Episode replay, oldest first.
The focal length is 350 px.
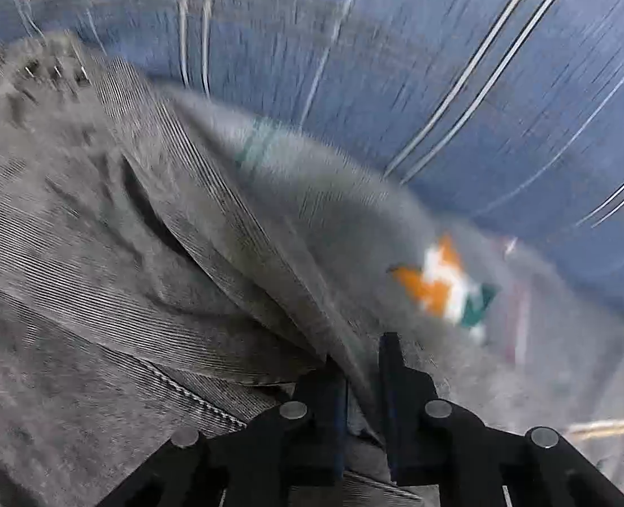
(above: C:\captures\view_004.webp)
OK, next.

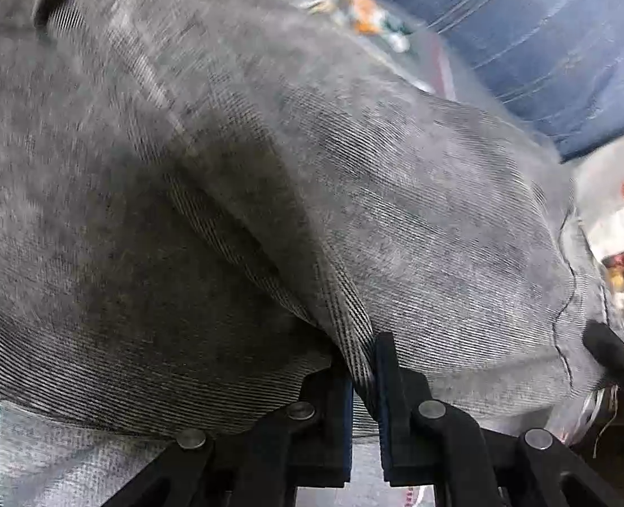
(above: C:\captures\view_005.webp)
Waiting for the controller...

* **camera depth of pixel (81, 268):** 9.8 cm
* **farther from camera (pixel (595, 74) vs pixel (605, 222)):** pixel (605, 222)
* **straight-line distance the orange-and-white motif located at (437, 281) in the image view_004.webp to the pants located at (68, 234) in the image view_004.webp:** 22.8 cm
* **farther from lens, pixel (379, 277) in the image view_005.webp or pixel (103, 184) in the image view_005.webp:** pixel (379, 277) in the image view_005.webp
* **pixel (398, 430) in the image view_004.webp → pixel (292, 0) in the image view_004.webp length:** 20.1 cm
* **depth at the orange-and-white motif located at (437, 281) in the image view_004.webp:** 22.5 cm
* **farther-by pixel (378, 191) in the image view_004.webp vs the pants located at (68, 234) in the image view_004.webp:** 8.4 cm
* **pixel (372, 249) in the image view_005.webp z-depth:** 14.0 cm
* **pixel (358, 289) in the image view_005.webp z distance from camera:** 13.2 cm
